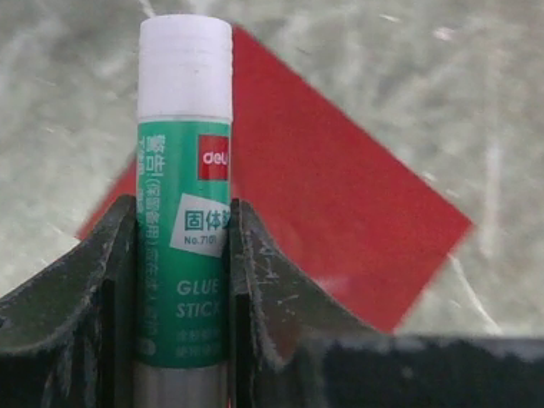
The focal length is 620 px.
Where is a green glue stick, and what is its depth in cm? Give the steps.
Location: (182, 146)
Edges: (138, 221), (226, 223)
Apparent span = √((226 - 138)² + (223 - 221)²) = 88 px
Physical span ≈ 1.7 cm
Depth = focal length · physical span / apparent span = 620 · 1.7 / 88 = 12.0 cm
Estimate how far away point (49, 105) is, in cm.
24.3
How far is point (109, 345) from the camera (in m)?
0.065
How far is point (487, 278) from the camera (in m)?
0.326
